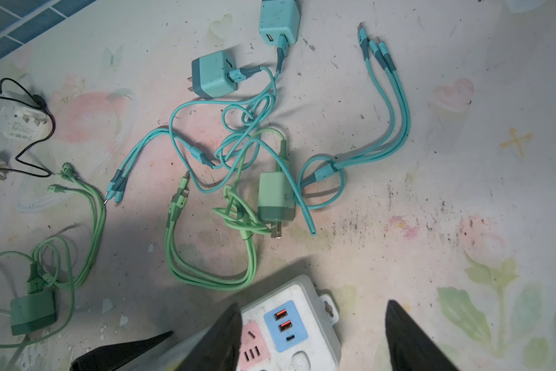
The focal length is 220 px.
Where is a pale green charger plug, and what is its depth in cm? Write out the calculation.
Pixel: (276, 200)
Opposite edges: (257, 199), (295, 201)
Span in the image = sqrt((295 - 257)^2 + (201 - 199)^2) = 38 px
Physical span: about 3.8 cm
Distance from the camera = focal length * physical span / span in the image = 220 * 3.8 / 38 = 22.0 cm
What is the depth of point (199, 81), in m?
0.259
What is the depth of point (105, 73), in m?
0.340
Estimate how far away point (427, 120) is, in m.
0.219
